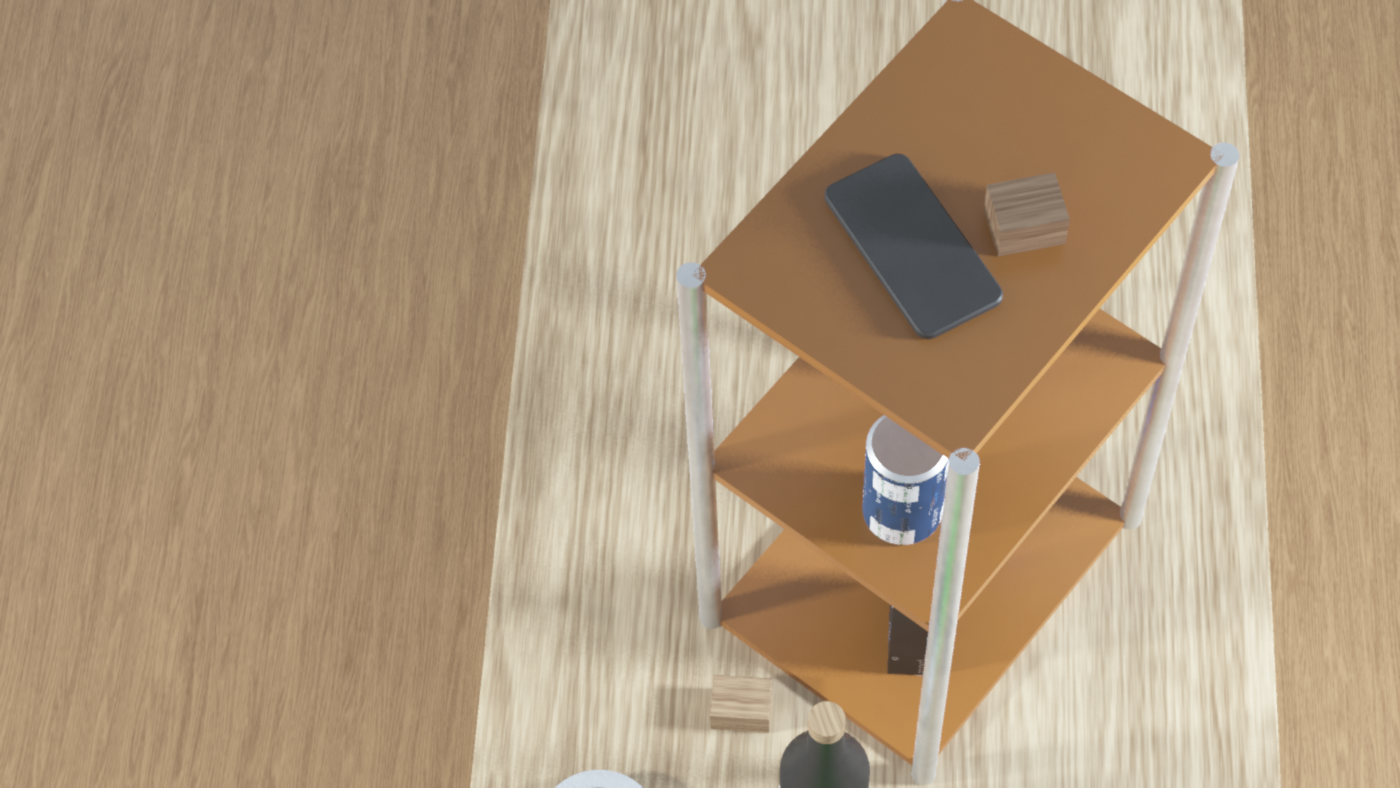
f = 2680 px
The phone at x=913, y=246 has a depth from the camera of 2.0 m.
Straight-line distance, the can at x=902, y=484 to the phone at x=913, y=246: 0.2 m.
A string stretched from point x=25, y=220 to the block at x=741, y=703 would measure 1.7 m.
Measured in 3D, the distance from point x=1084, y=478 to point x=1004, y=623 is 0.2 m.
